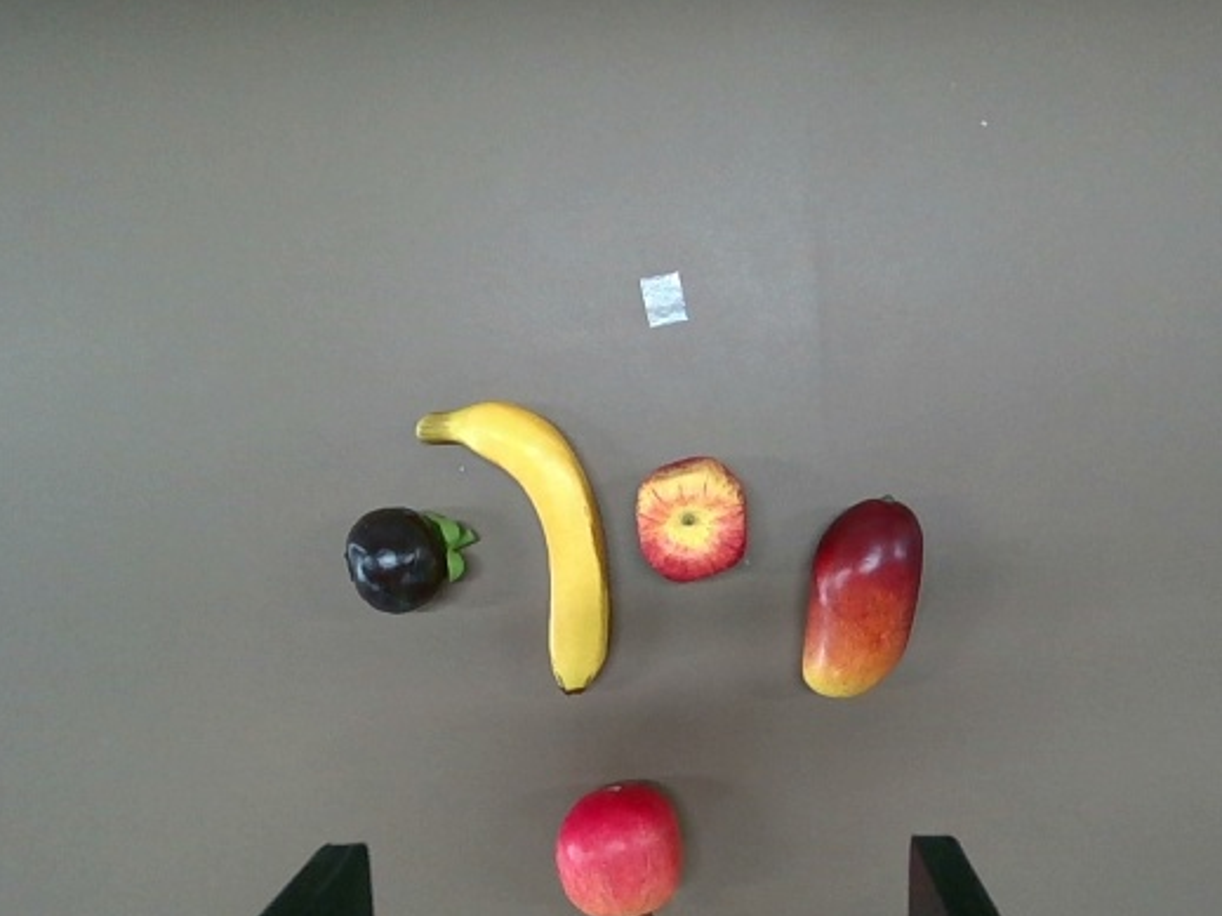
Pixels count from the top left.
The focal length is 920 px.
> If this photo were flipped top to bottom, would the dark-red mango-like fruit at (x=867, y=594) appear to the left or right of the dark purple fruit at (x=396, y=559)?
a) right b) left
a
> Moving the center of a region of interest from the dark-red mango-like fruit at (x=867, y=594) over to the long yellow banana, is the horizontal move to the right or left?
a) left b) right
a
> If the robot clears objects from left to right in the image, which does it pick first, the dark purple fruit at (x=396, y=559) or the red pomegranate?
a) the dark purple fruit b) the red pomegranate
a
